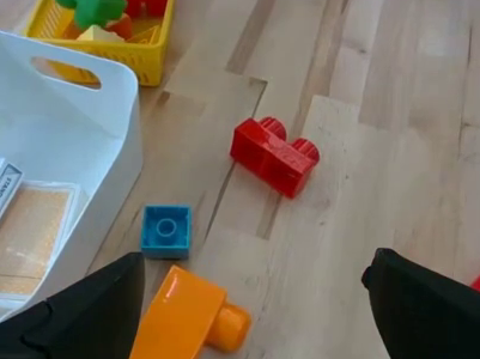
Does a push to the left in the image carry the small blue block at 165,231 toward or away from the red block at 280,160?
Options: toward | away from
away from
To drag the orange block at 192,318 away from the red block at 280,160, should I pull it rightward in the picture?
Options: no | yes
no
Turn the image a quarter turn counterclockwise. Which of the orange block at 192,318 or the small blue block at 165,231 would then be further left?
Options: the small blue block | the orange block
the small blue block
